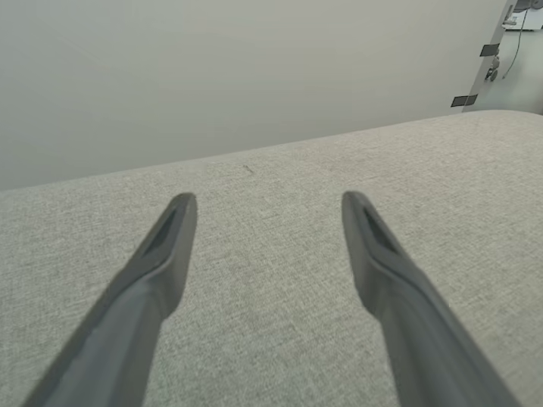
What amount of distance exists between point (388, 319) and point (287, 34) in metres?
0.455

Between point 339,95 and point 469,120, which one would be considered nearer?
point 469,120

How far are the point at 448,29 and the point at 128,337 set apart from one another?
666mm

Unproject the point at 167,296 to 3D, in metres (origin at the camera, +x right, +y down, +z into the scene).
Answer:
(-0.022, 0.020, 0.079)

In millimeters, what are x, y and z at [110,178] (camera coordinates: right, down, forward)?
(-112, -17, 250)

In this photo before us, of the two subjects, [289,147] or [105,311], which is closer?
[105,311]

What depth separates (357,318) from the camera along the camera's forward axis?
161 millimetres

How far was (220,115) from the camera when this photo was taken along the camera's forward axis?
495mm

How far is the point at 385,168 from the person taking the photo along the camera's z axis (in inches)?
11.28

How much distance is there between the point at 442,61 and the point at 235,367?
2.090 feet

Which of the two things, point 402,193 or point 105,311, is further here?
point 402,193

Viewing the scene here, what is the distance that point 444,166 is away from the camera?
0.299 m

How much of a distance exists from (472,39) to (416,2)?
0.513 feet

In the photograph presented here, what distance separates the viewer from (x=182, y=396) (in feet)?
0.412

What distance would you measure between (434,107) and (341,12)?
0.292 metres

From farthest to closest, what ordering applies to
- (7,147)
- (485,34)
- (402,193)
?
(485,34)
(7,147)
(402,193)

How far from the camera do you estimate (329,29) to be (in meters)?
0.485

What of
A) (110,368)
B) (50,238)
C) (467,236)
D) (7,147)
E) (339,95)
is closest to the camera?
(110,368)

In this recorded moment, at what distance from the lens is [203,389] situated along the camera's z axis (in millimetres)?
128

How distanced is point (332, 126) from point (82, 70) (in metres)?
0.372

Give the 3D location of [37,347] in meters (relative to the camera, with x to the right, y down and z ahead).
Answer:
(-0.085, 0.053, 0.132)

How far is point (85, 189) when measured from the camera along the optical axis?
0.758 feet

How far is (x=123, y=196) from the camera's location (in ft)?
0.733
